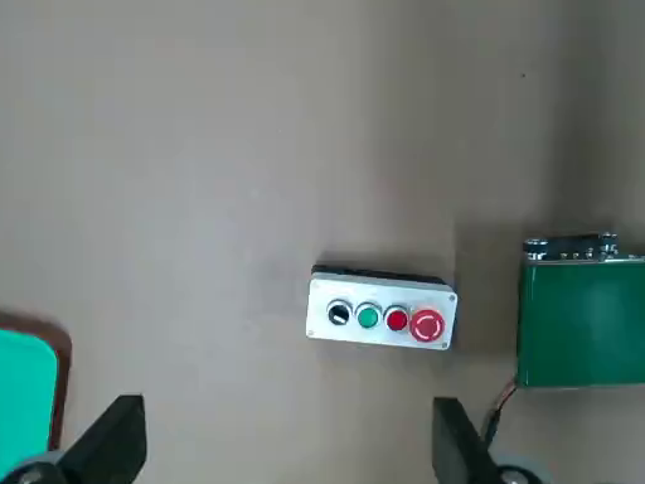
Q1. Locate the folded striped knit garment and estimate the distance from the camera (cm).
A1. not in view

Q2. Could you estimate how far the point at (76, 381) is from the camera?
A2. 64.8 centimetres

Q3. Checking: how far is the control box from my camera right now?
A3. 55.9 centimetres

